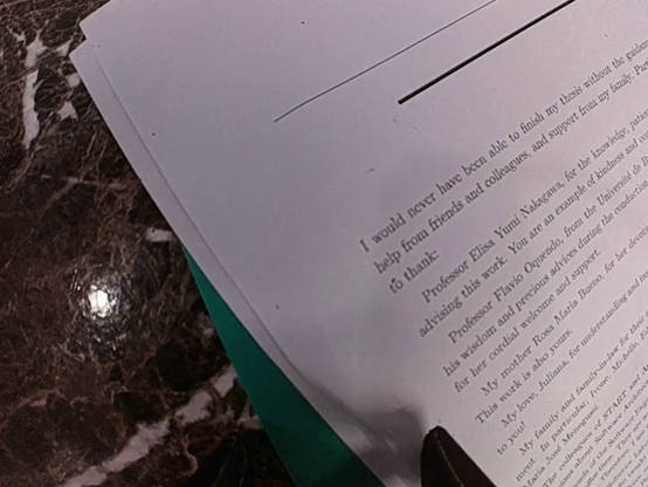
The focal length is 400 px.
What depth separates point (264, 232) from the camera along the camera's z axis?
0.331 feet

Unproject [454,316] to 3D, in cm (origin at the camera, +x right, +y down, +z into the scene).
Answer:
(3.6, 2.0, 10.6)

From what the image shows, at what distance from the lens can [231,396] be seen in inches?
3.83

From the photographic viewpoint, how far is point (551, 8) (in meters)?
0.115

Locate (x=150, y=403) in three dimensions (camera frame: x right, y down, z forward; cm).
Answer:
(-4.6, 4.3, 9.4)

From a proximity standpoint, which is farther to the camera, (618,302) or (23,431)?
(618,302)

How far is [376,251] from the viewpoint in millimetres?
104

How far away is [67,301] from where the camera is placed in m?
0.093

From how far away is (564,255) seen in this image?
0.111 m

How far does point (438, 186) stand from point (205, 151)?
6.3 centimetres

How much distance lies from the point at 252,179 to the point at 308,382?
0.054 m

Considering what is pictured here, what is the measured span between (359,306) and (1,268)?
4.09 inches

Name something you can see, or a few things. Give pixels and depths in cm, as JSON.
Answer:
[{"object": "sheet", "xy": [315, 189], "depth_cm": 10.3}]

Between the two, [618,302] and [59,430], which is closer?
[59,430]

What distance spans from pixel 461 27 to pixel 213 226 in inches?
3.83

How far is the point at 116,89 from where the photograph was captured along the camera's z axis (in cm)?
9.8

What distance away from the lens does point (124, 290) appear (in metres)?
0.096
